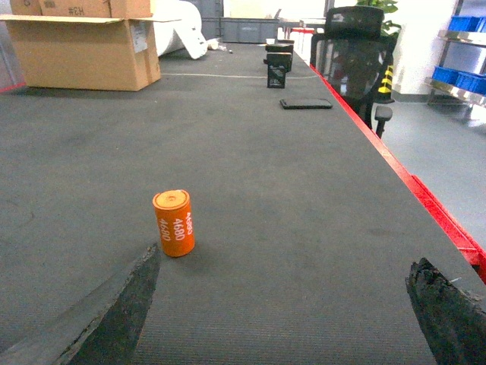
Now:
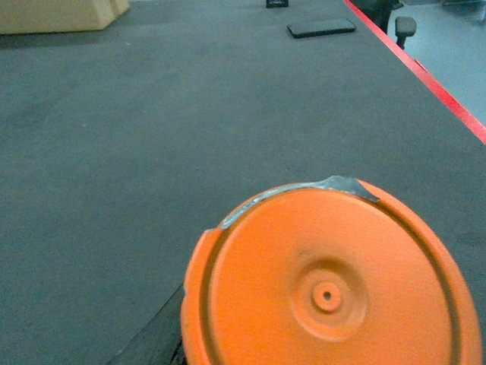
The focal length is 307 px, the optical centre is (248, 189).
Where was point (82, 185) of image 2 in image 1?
[112, 182]
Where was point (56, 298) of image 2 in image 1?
[89, 239]
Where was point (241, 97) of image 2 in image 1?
[235, 142]
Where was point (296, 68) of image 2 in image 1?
[280, 128]
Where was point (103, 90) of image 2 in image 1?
[133, 129]
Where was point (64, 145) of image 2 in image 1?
[101, 159]
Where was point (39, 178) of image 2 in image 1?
[81, 176]
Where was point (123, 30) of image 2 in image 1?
[153, 93]
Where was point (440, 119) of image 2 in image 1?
[378, 166]
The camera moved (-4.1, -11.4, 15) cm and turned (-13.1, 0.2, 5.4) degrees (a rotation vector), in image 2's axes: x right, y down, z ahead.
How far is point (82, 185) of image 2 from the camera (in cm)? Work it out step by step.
Same point in image 1: (112, 182)
Lens distortion: small
With the camera's turn undone = (112, 182) rotated by (13.1, -0.2, -5.4) degrees = (104, 124)
Parallax in y = 124 - 185 = -61 px
Pixels from centre = 124 - 189 = -65 px
Depth = (focal length · move down - pixels from centre · move ahead) / parallax = (307 · (-11.4) - (-65) · 15) / (-61) = (-3499.8 - (-975)) / (-61) = -2524.8 / (-61) = 41.4 cm
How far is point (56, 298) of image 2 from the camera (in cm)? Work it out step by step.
Same point in image 1: (89, 239)
Lens distortion: small
With the camera's turn undone = (89, 239) rotated by (13.1, -0.2, -5.4) degrees = (92, 183)
Parallax in y = 183 - 298 = -115 px
Pixels from centre = 183 - 189 = -6 px
Depth = (focal length · move down - pixels from centre · move ahead) / parallax = (307 · (-11.4) - (-6) · 15) / (-115) = (-3499.8 - (-90)) / (-115) = -3409.8 / (-115) = 29.7 cm
